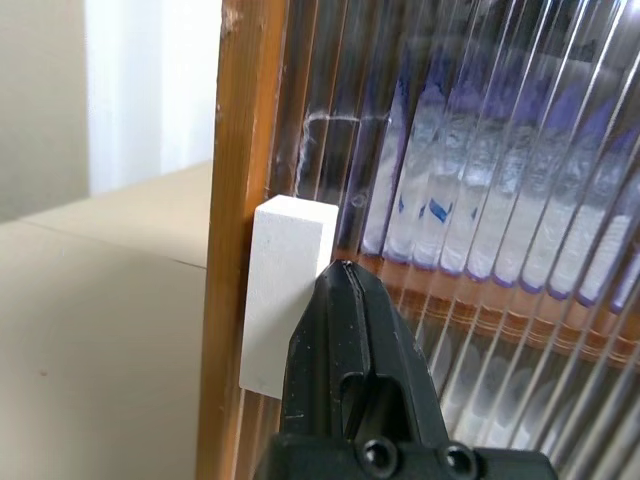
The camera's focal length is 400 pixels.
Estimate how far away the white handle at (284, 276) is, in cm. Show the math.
Physical span ≈ 5.5 cm
Endpoints: (265, 394), (298, 198)
Apparent span = √((298 − 265)² + (394 − 198)²) = 199 px
Distance from the camera = focal length × physical span ÷ apparent span = 400 × 5.5 ÷ 199 = 11.1 cm
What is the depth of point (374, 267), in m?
0.116
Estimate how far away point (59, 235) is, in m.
0.428
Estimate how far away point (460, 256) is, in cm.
11.9
